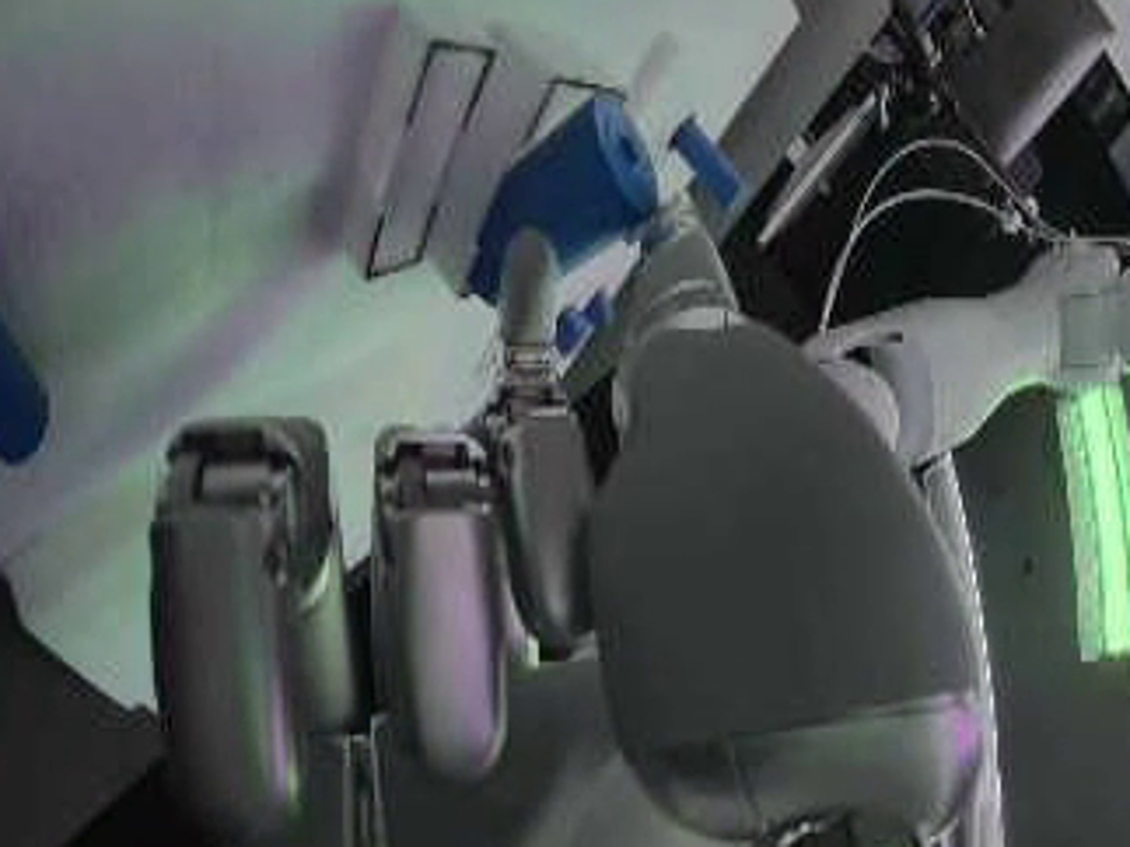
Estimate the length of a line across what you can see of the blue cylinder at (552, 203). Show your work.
Real size ≈ 2.9 cm
Edge pixels: (518, 162), (594, 254)
Size in pixels = √((594 − 518)² + (254 − 162)²) = 119 px
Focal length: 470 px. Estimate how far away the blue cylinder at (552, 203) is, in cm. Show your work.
Depth = focal length × real size / size in pixels = 470 × 2.9 / 119 = 11.5 cm
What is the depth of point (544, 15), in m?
0.111
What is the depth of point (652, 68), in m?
0.172
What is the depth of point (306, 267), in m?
0.106
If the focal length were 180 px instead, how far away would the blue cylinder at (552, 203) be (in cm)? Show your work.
Depth = focal length × real size / size in pixels = 180 × 2.9 / 119 = 4.4 cm
